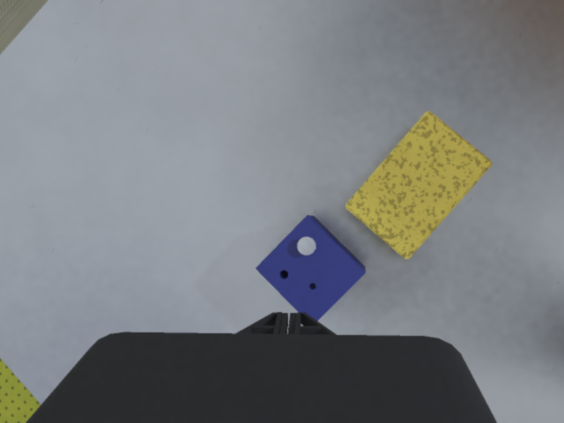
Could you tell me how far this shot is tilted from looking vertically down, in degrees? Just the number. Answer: 10
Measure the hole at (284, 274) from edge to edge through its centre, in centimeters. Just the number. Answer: 0.7
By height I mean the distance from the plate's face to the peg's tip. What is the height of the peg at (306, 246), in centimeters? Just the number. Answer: 0.6
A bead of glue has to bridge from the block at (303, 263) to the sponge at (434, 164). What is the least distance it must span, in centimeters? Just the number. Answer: 2.4
